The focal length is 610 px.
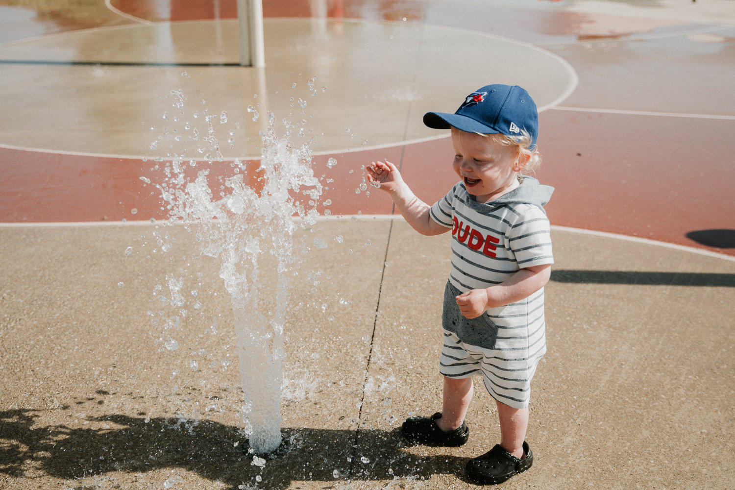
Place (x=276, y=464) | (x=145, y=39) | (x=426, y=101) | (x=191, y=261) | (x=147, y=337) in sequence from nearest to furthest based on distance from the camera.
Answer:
(x=276, y=464)
(x=147, y=337)
(x=191, y=261)
(x=426, y=101)
(x=145, y=39)

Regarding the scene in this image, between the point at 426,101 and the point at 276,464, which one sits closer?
the point at 276,464

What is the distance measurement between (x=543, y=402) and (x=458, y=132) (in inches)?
58.8

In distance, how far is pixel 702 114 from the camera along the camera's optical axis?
7926 mm

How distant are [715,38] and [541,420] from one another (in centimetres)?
1277

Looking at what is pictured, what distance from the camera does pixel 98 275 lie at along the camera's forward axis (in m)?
3.91

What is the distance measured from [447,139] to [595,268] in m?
2.99

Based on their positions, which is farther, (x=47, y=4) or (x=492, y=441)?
(x=47, y=4)

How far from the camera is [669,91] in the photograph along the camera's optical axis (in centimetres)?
891

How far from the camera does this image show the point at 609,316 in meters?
3.63

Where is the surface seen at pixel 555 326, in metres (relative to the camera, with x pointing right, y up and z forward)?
(1.09, -0.47, 3.53)

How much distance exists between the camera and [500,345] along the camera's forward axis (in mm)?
2234

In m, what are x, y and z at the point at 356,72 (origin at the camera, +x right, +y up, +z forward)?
(-0.17, 2.66, 9.40)

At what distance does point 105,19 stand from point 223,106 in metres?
7.40

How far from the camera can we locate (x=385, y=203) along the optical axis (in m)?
5.10

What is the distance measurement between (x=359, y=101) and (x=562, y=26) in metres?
7.93

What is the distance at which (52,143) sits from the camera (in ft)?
20.7

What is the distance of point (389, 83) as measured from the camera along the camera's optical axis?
8898 millimetres

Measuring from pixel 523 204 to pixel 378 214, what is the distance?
2.81m

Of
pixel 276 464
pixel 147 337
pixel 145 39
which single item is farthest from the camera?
pixel 145 39

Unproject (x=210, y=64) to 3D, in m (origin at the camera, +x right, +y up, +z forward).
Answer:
(-2.47, 2.84, 9.59)

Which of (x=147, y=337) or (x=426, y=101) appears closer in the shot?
(x=147, y=337)

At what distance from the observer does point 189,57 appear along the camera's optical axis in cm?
1004
